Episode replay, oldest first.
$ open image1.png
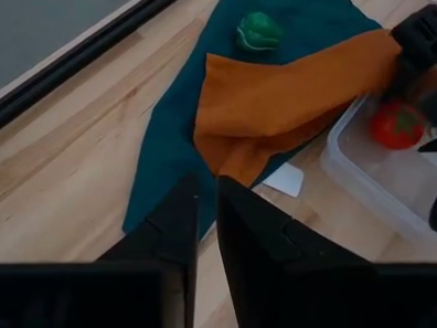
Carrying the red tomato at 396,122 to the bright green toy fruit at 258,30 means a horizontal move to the left in the frame.
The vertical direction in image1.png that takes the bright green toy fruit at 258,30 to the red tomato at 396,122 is down.
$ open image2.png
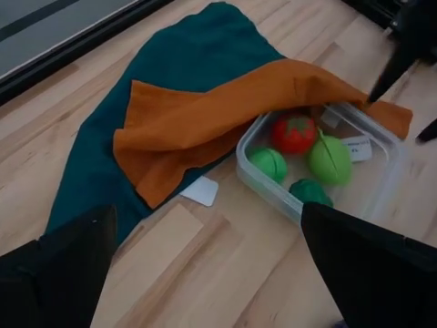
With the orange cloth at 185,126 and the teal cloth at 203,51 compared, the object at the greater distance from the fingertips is the teal cloth.
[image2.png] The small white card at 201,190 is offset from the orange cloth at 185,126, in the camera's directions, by 21 millimeters to the right, 79 millimeters down and 13 millimeters forward.
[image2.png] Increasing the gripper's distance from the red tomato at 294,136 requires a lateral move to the left.
